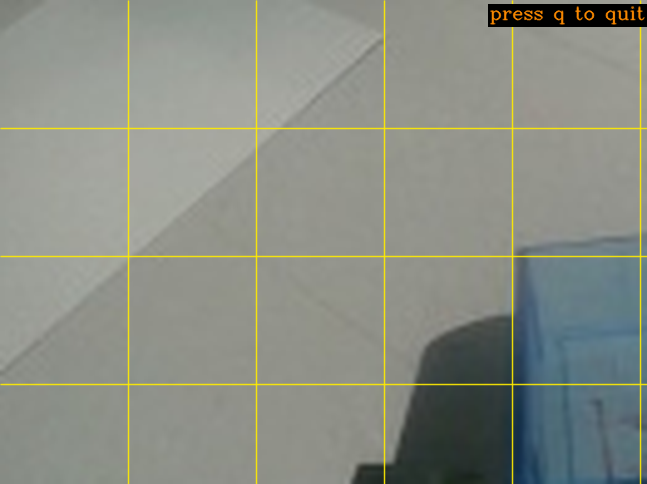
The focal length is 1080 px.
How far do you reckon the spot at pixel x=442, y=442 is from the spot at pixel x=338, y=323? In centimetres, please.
Just about 15 centimetres.
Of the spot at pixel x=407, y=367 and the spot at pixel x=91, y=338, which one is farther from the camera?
The spot at pixel x=91, y=338, it's more distant.
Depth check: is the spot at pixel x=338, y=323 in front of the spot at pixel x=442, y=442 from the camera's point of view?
no
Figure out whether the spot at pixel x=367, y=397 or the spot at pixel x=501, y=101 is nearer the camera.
the spot at pixel x=367, y=397
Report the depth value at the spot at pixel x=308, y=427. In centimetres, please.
Depth: 22 centimetres.
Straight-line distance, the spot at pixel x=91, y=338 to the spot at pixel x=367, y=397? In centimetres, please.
Best guess: 7 centimetres.
